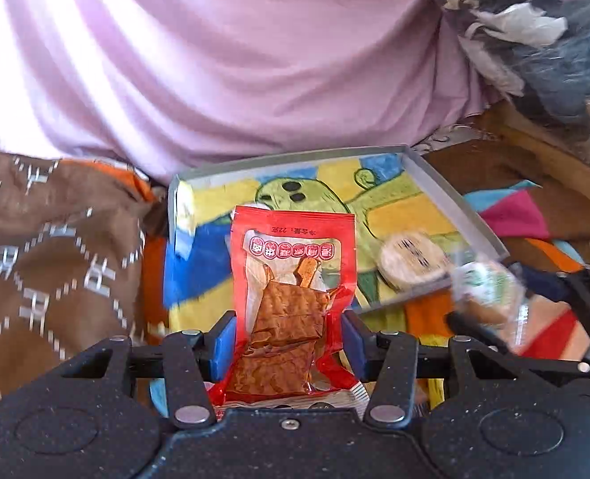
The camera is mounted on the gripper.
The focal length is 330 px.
The estimated depth of point (403, 400) from the camera is 6.5 cm.
Looking at point (481, 103) and point (392, 373), the camera sits closer to point (392, 373).
From the camera, point (401, 199) is more distant than point (251, 229) by 27.2 cm.
The camera is separated from point (432, 285) by 29.4 cm.
The distance from the camera to point (379, 321) is 30.6 cm.
